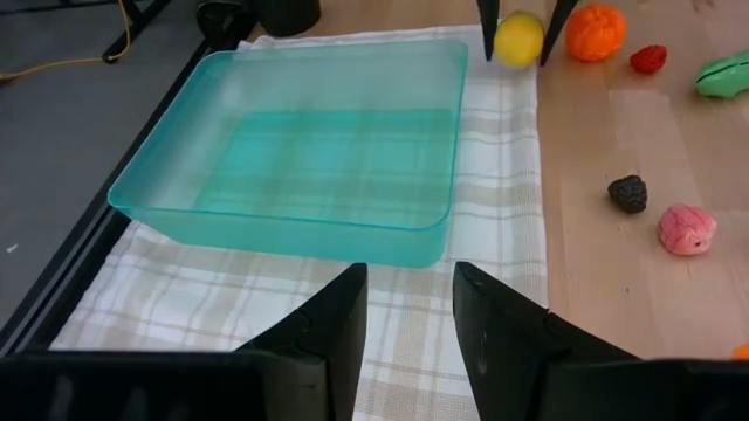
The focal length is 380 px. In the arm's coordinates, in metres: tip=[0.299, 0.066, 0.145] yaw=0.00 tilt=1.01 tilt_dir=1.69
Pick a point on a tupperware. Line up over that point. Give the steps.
Tupperware: at (311, 152)
Going straight down, the gripper lands at: (440, 394)
Error right in the picture: about -0.101 m
Error up in the picture: about 0.213 m
Picture right, in the arm's axes = (cos(yaw), sin(yaw)) = (cos(0.00), sin(0.00)) = (1.000, 0.000)
Picture up, in the arm's axes = (-sin(yaw), cos(yaw)) = (0.000, 1.000)
Move = error right * picture right + error up * picture up = -0.101 * (1.000, 0.000) + 0.213 * (0.000, 1.000) = (-0.101, 0.213) m
Target = tip + move = (0.299, 0.066) + (-0.101, 0.213) = (0.198, 0.279) m
Distance to move = sqrt((-0.101)^2 + 0.213^2) = 0.236 m
Already lined up (within 0.02 m)? 0.236 >= 0.02, so no
